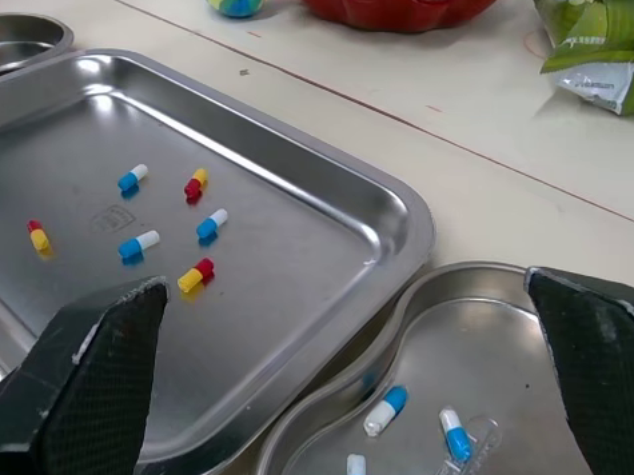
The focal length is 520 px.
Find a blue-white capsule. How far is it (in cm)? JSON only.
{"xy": [457, 438], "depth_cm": 19.5}
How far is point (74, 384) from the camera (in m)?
0.063
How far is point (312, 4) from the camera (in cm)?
46.4
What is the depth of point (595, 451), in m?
0.080
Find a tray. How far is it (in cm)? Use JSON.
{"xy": [323, 238], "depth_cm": 28.2}
